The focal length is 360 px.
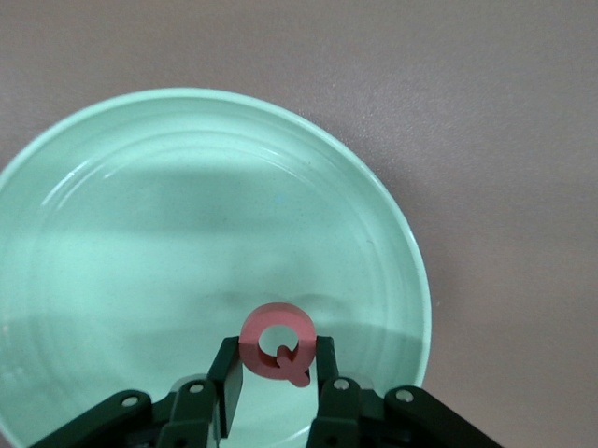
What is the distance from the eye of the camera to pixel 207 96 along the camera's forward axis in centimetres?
13.5

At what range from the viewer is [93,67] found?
6.20 inches

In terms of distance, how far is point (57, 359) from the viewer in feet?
0.569

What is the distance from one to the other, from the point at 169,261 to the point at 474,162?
0.483 ft

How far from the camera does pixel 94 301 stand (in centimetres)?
17.2

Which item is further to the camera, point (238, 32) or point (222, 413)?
point (238, 32)

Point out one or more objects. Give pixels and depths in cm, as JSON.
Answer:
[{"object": "mint green plate", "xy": [374, 215], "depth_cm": 15.3}]

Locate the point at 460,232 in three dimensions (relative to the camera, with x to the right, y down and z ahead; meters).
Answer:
(0.074, 0.003, 0.168)

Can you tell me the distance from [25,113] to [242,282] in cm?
12.4

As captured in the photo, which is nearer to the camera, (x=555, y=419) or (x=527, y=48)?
(x=527, y=48)

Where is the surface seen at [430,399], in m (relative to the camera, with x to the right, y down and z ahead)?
(0.038, 0.052, 0.106)

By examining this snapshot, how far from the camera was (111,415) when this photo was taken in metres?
0.101

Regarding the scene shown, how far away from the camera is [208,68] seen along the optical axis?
0.157 metres

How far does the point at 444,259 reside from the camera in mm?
170

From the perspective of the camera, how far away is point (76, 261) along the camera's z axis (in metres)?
0.168

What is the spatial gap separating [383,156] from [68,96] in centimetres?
14.3

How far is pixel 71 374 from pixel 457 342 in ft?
0.624

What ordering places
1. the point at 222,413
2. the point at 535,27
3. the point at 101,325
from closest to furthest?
the point at 222,413 < the point at 535,27 < the point at 101,325
